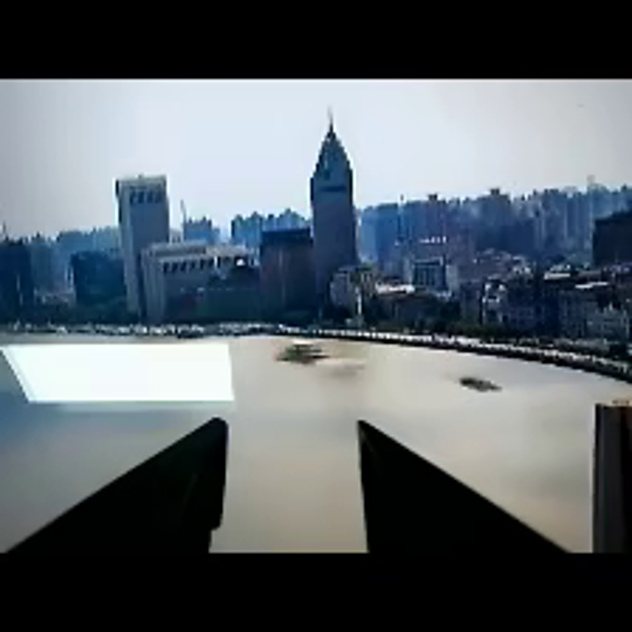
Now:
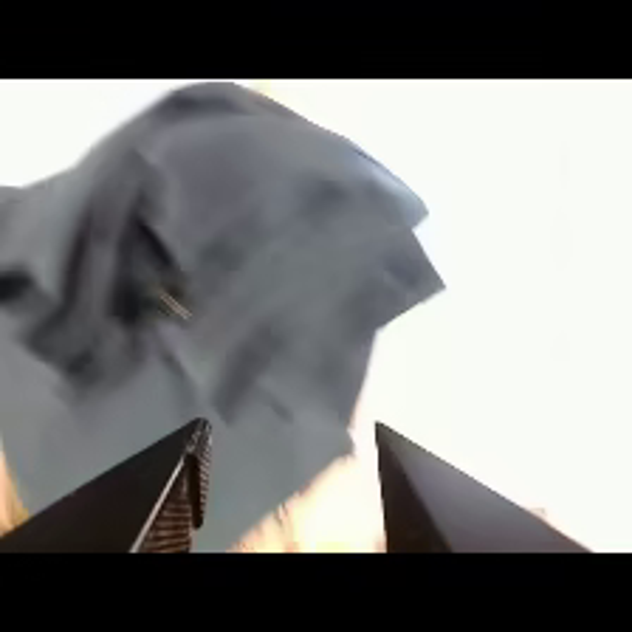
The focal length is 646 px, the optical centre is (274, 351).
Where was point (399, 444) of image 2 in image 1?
on the gripper
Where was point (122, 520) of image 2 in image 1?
on the gripper
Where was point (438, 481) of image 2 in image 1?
on the gripper
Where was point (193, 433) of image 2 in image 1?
on the gripper
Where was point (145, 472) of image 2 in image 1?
on the gripper
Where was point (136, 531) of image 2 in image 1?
on the gripper
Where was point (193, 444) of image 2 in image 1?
on the gripper
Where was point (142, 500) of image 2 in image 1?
on the gripper
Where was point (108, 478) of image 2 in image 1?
on the gripper
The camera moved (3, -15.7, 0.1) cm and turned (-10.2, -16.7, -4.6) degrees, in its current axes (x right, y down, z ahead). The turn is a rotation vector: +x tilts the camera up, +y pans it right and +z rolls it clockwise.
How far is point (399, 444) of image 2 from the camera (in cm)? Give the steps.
In image 1: it moves with the camera, so can't triangulate
Estimated depth: about 14.6 cm
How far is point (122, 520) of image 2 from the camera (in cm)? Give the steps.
In image 1: it moves with the camera, so can't triangulate
Estimated depth: about 10.8 cm
